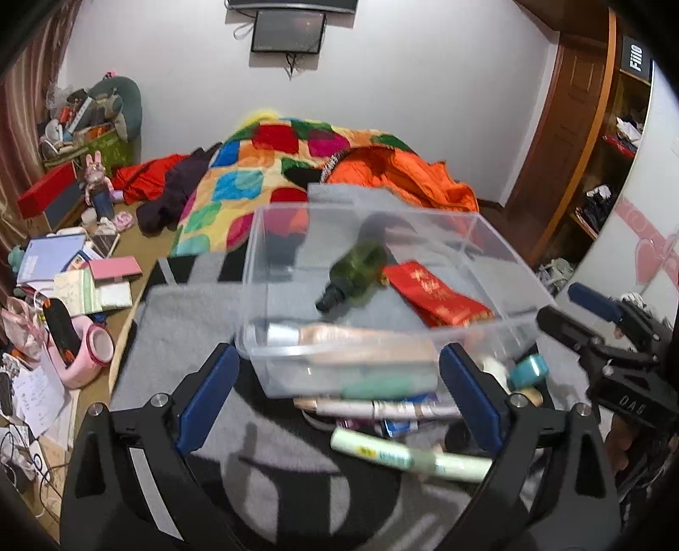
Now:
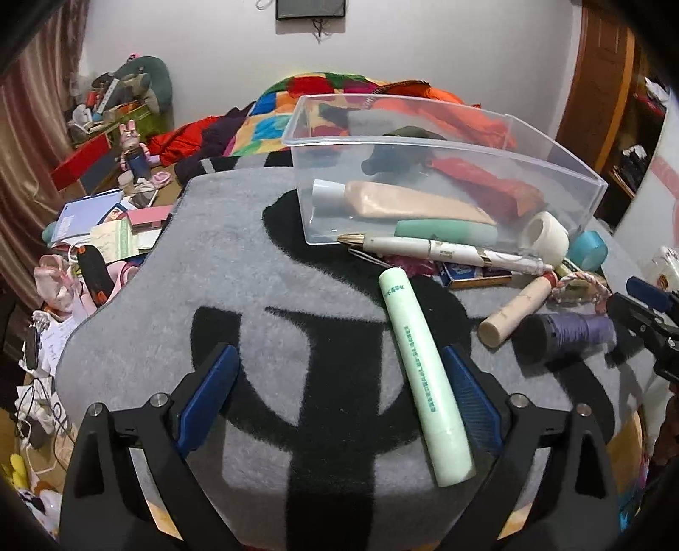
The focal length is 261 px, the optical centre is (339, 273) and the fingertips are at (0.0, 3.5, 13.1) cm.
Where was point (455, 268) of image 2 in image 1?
[394, 423]
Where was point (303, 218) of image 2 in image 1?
[260, 379]
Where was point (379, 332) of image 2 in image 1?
[328, 480]
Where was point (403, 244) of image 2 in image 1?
[350, 411]
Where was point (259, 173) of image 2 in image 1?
[215, 294]
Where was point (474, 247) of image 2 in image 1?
[413, 404]
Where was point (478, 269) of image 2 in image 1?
[414, 421]
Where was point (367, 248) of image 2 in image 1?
[319, 414]
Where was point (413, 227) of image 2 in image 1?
[359, 391]
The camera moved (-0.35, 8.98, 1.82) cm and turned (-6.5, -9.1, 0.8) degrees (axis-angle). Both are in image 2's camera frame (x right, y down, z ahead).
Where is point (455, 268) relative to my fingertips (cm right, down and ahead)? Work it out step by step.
Match in image 1: (394, 423)
Lens distortion: too large to triangulate
Estimated depth ≈ 14.5 cm
Right of the camera ≈ 6.9 cm
Down from the camera ≈ -0.3 cm
Offset = (right, down, depth) - fingertips = (6.9, -0.3, 14.5) - (0.0, 3.5, 13.1) = (6.9, -3.8, 1.4) cm
Between the fingers? no
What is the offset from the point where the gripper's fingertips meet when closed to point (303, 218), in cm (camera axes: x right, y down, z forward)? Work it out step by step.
Match in image 1: (260, 379)
Lens distortion: too large to triangulate
Estimated depth ≈ 15.6 cm
Right of the camera = (x - centre x) × depth / focal length = (303 - 339) × 15.6 / 261 = -2.2 cm
Down from the camera = (y - centre y) × depth / focal length = (218 - 273) × 15.6 / 261 = -3.3 cm
Offset = (right, down, depth) - fingertips = (-2.2, -3.3, 15.6) - (0.0, 3.5, 13.1) = (-2.2, -6.8, 2.5) cm
Between the fingers? no
